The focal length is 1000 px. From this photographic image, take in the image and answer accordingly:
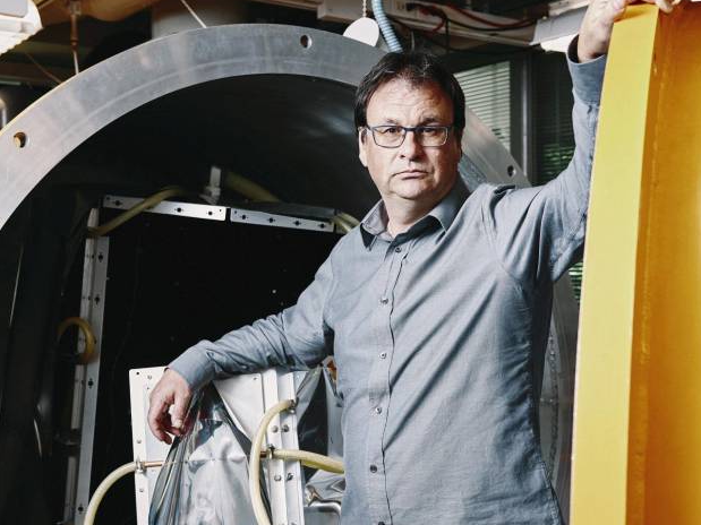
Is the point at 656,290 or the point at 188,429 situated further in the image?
the point at 188,429

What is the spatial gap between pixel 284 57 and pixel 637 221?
1356mm

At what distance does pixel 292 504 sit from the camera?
2461mm

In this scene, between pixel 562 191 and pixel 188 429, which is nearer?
pixel 562 191

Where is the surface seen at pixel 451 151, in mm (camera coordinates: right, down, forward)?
(193, -213, 1914)

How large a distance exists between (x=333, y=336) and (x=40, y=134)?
0.74 metres

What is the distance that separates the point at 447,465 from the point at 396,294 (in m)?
0.33

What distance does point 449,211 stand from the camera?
1849 mm

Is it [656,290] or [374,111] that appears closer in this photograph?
[656,290]

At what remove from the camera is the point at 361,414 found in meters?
1.86

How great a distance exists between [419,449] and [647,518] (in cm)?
67

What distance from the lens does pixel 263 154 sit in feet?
9.97

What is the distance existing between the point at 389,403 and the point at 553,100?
11.9ft

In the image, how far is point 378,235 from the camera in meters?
1.95

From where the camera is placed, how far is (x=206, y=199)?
297 centimetres

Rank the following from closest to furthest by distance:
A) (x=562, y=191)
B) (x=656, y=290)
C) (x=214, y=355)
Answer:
(x=656, y=290), (x=562, y=191), (x=214, y=355)

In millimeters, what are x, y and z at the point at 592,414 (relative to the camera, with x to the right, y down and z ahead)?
(263, 165, 1072)

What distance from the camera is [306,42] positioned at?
2.34m

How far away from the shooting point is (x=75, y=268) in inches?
109

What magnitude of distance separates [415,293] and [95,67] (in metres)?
0.87

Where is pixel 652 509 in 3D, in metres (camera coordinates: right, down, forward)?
(0.35, 0.28, 1.12)

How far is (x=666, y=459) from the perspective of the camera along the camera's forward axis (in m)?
1.14

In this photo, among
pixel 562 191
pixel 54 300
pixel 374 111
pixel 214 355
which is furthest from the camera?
pixel 54 300
